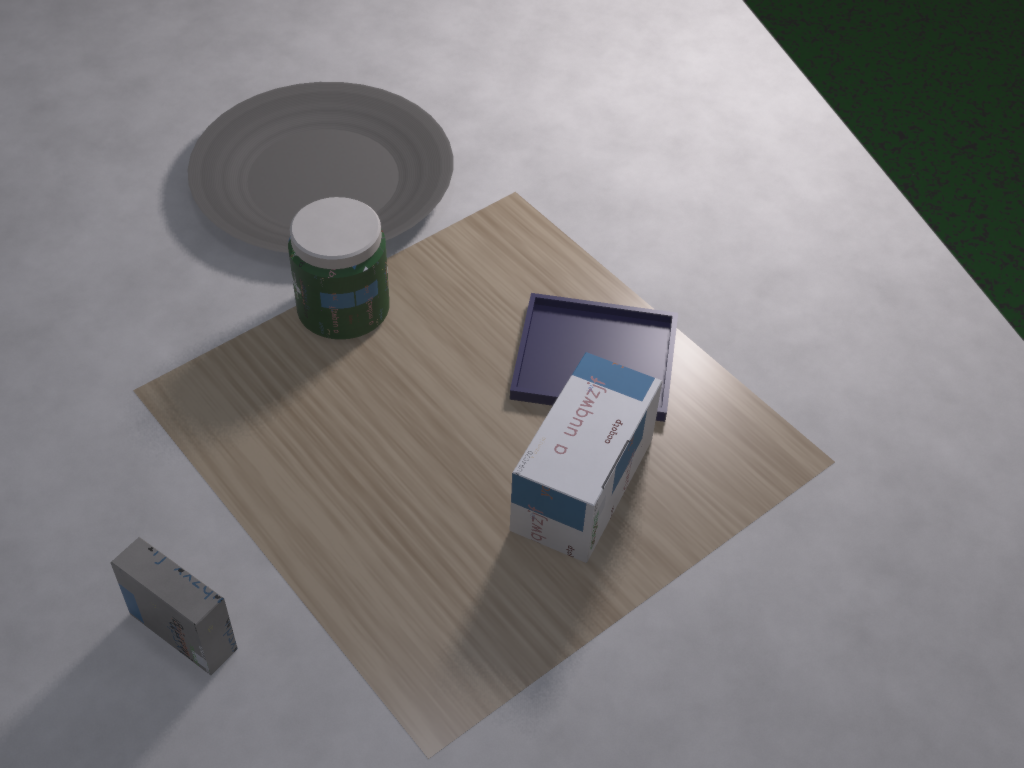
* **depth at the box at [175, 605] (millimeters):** 885
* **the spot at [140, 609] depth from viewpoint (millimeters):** 934
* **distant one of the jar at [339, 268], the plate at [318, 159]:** plate
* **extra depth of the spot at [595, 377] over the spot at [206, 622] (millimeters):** 133
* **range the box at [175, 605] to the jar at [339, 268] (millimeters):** 320
